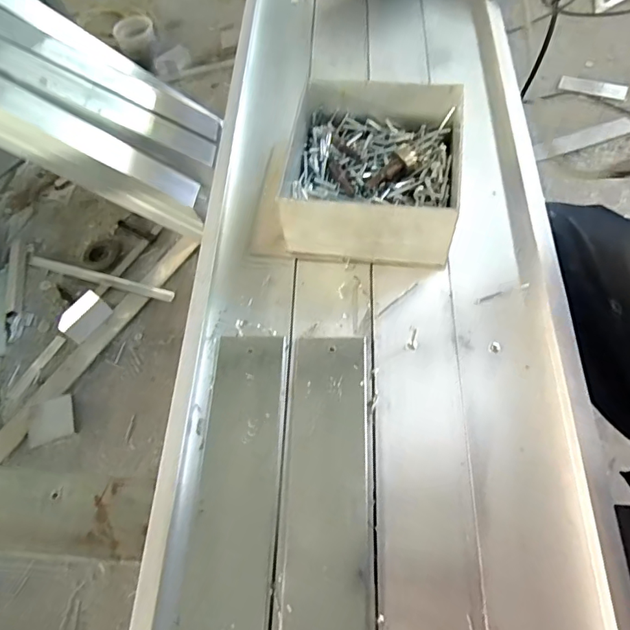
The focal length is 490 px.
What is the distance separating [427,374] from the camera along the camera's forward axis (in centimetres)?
40.8

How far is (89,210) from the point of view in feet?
4.110

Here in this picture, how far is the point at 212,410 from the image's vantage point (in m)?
0.405

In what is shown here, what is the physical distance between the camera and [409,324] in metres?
0.429

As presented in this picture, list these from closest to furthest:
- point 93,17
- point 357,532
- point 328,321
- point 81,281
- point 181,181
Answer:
point 357,532 < point 328,321 < point 181,181 < point 81,281 < point 93,17

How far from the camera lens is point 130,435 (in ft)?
3.182

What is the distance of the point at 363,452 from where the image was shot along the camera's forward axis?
0.384m

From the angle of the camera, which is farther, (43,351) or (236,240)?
(43,351)

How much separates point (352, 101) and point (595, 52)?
1.245 m

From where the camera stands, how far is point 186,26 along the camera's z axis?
1.417 m

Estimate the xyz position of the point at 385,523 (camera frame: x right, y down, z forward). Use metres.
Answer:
(0.052, 0.152, 0.358)

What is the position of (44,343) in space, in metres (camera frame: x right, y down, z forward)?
(-0.605, 0.065, 1.097)

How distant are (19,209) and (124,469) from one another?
2.623ft

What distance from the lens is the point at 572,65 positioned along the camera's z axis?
1319mm

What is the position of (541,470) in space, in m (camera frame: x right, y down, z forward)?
(0.168, 0.116, 0.364)

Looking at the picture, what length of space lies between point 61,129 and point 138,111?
0.180 metres

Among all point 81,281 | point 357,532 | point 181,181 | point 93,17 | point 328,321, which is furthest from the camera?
point 93,17

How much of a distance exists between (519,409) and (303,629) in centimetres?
22.3

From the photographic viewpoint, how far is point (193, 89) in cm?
146.8

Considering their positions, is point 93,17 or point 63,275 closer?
point 63,275

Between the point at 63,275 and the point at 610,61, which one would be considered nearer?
the point at 63,275

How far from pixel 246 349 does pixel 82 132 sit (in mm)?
767

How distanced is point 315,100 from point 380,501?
377mm
